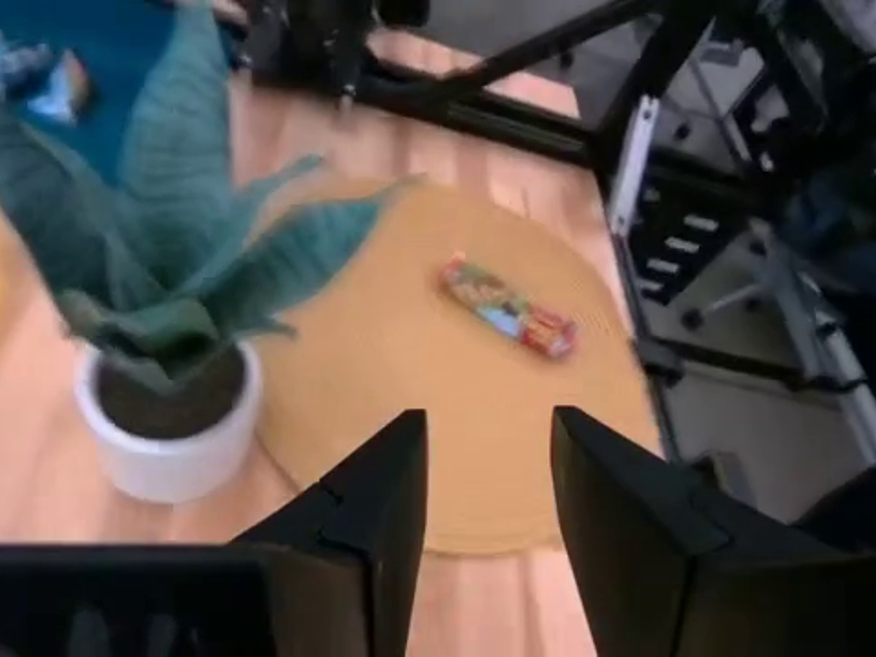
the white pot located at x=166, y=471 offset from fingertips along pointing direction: 18 cm
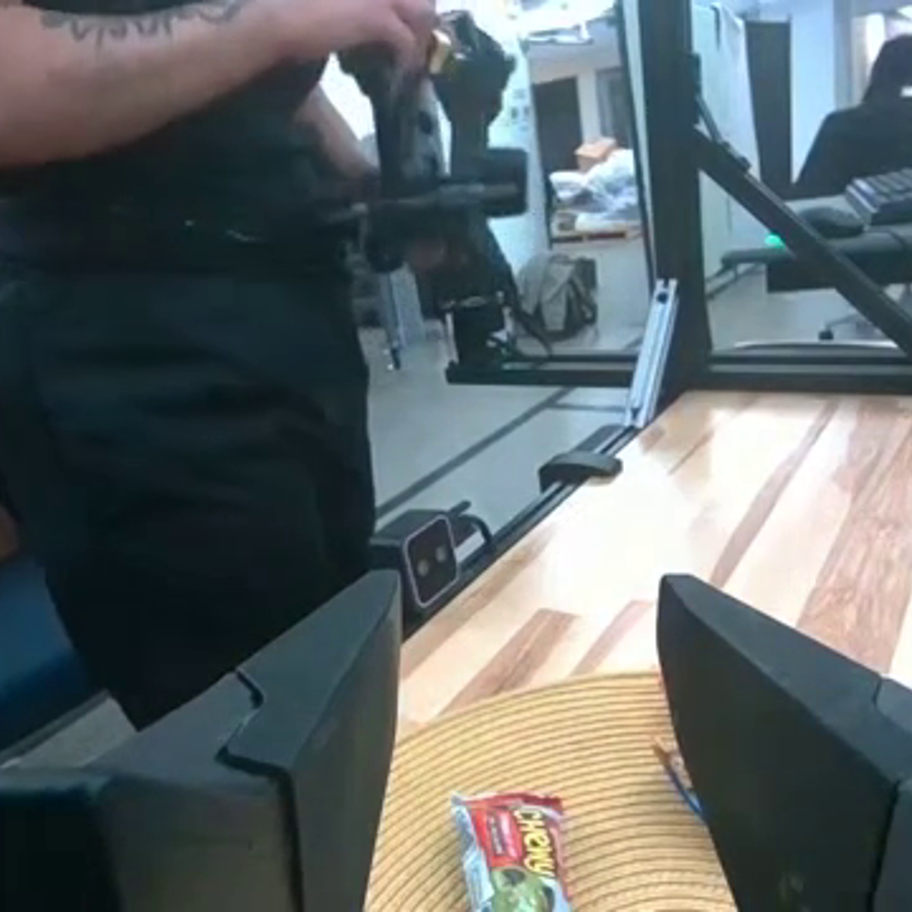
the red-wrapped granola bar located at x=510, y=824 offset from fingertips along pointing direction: 13 cm
